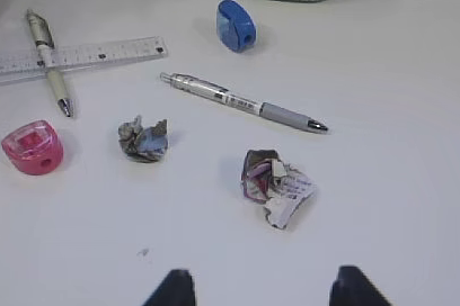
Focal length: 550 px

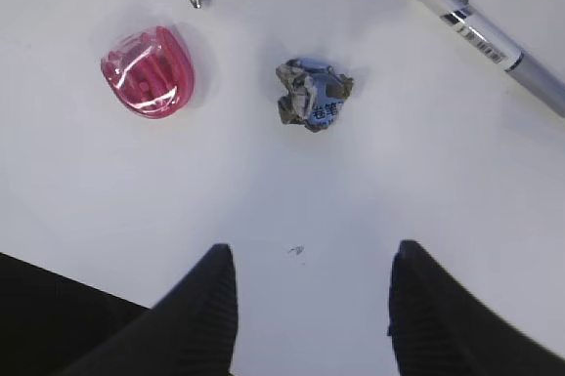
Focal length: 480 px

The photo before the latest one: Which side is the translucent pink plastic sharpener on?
left
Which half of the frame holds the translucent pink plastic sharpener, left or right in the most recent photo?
left
